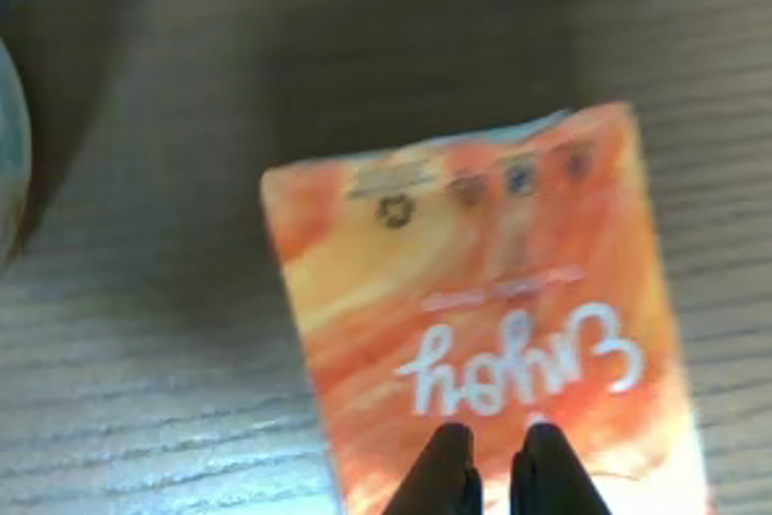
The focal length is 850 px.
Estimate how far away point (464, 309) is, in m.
0.109
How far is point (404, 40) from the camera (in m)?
0.134
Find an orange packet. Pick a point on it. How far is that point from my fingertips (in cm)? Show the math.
Where the fingertips would meet: at (482, 470), depth ≈ 9.5 cm
Orange packet: at (490, 351), depth ≈ 10.9 cm
Ahead = object depth − fingertip depth = 10.9 − 9.5 = 1.4 cm
Right of the fingertips ≈ 0.1 cm
Down from the fingertips ≈ -1.0 cm
Total distance = √(ahead² + right² + down²) = √(1.4² + 0.1² + (-1.0)²) = 1.7 cm
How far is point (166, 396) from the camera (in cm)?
13.0
